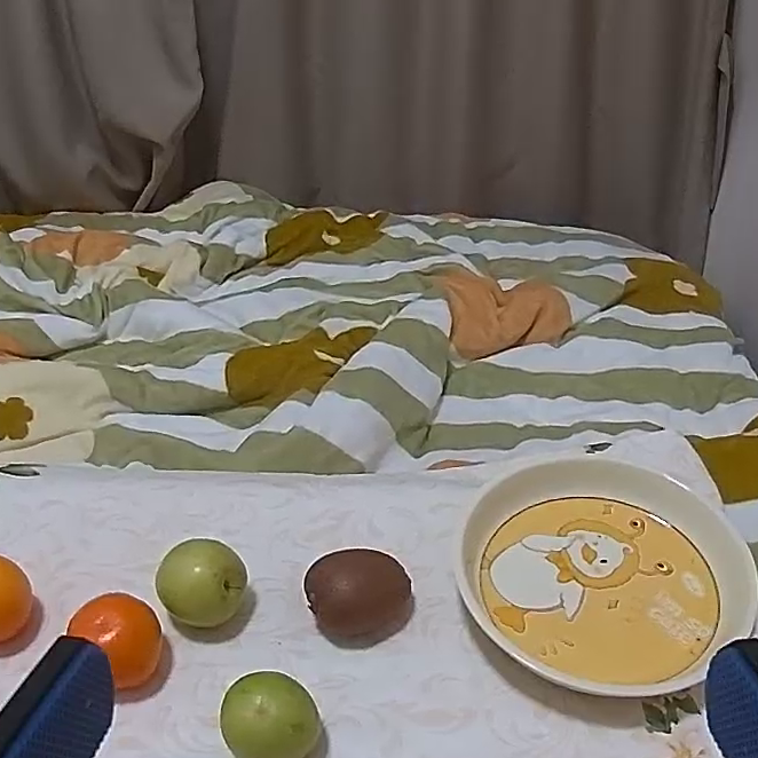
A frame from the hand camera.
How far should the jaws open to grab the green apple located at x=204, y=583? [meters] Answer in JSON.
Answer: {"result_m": 0.053}
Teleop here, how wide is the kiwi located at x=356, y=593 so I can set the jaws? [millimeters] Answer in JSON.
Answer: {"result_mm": 62}
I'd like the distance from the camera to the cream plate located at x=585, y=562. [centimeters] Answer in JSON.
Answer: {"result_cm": 45.9}
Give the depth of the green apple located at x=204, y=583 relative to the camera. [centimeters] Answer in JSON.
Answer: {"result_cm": 39.1}
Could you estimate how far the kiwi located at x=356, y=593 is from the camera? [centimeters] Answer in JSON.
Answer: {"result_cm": 40.0}
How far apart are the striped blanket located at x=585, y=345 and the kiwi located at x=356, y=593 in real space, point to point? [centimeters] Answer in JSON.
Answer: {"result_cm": 73.5}
